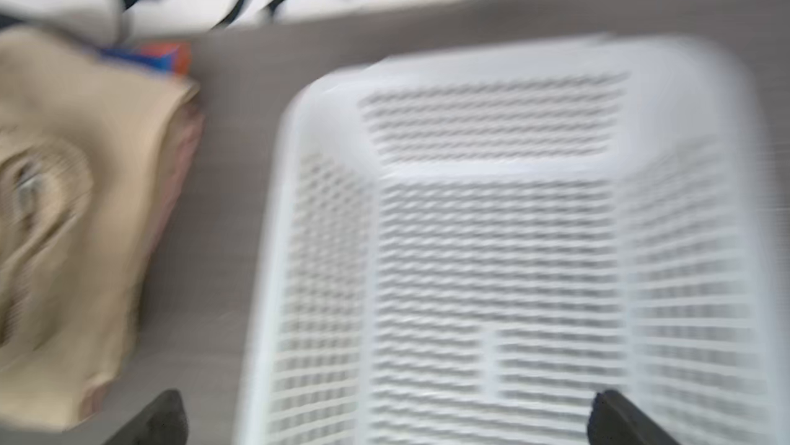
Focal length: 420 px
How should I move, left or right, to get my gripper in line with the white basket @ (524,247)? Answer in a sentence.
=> The side of the gripper that the white basket is on is the right.
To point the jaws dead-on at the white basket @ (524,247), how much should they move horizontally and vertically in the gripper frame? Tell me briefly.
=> You'd move 4.0 in to the right and 4.3 in down.
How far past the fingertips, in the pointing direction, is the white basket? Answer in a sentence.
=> The fingertips would draw even with the white basket after a forward move of 7.9 in.
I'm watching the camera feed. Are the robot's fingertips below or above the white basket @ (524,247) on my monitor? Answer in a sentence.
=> The robot's fingertips appear below the white basket @ (524,247) in the picture.
